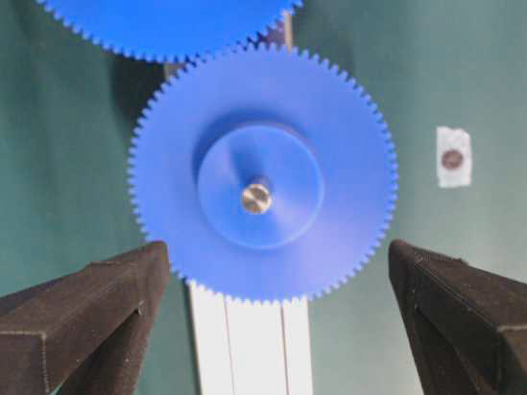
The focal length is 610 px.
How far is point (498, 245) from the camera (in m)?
0.350
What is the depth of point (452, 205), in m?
0.344
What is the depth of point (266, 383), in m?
0.379
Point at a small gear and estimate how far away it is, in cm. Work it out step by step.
Position in the image: (263, 165)
Opposite edges: (256, 48), (269, 299)
Apparent size = sqrt((269 - 256)^2 + (299 - 48)^2) = 251 px
True size ≈ 10.0 cm
Depth = focal length * true size / apparent size = 610 * 10.0 / 251 = 24.3 cm
